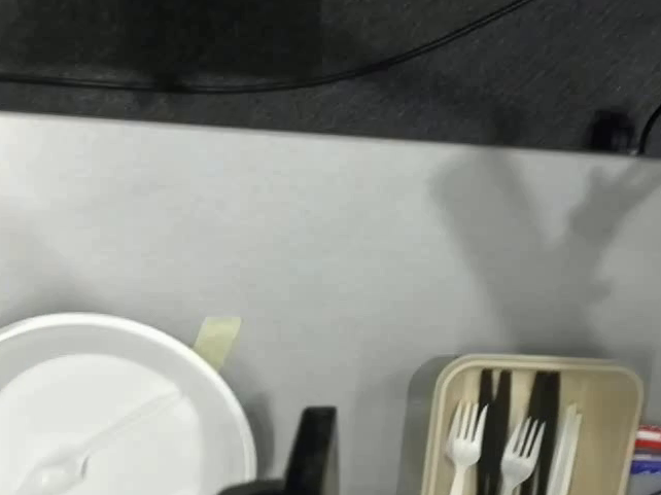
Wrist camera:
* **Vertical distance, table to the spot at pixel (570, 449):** 1.8 centimetres
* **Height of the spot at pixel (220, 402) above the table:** 1.9 centimetres
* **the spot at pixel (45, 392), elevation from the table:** 0.0 centimetres
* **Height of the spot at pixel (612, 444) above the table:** 3.2 centimetres
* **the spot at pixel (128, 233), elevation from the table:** 0.0 centimetres
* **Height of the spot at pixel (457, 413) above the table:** 1.6 centimetres
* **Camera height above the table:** 50.9 centimetres
